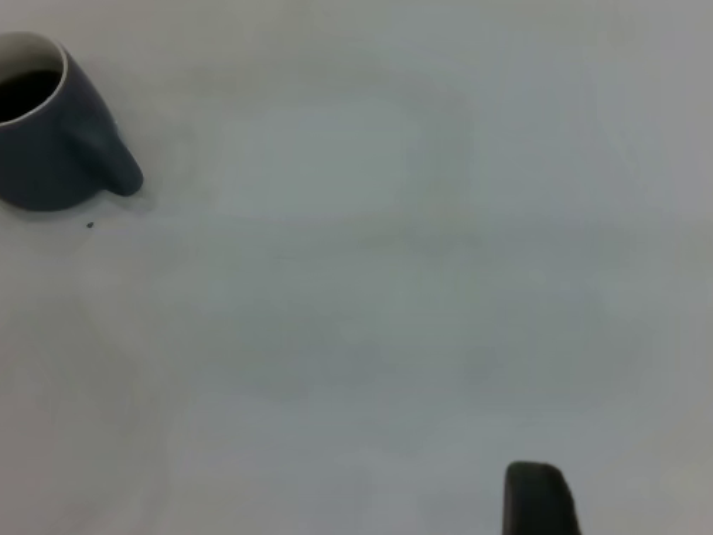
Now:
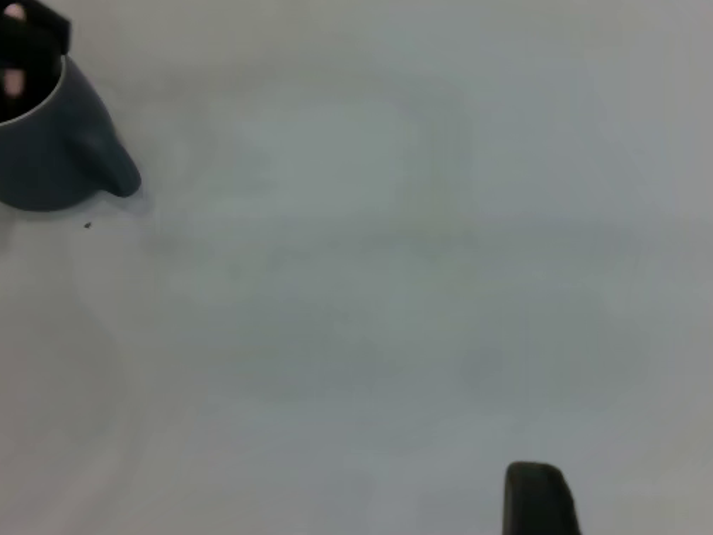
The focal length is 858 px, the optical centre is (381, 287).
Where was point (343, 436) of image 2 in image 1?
[344, 435]
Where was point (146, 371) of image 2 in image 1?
[148, 370]
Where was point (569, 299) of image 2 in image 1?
[570, 298]
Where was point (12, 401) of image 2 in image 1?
[15, 400]
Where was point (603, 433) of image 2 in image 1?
[603, 432]
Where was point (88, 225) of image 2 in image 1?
[90, 225]
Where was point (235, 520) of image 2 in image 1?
[237, 518]
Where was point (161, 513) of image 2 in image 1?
[164, 511]
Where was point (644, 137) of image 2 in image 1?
[645, 136]
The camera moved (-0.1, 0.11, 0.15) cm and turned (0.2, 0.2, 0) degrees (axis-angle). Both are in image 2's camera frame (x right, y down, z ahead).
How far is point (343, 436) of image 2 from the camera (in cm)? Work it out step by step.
Same point in image 1: (344, 435)
Lens distortion: small
Corrected for the turn = (344, 435) rotated by (-0.2, -0.2, 0) degrees = (341, 438)
Disparity in x = 341 − 343 = -2 px, too small to triangulate
Depth ≈ 44.6 cm
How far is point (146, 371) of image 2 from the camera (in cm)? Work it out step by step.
Same point in image 1: (148, 370)
Lens distortion: small
Corrected for the turn = (148, 370) rotated by (-0.2, -0.2, 0) degrees = (145, 373)
Disparity in y = 373 − 371 = 2 px, too small to triangulate
Depth ≈ 46.7 cm
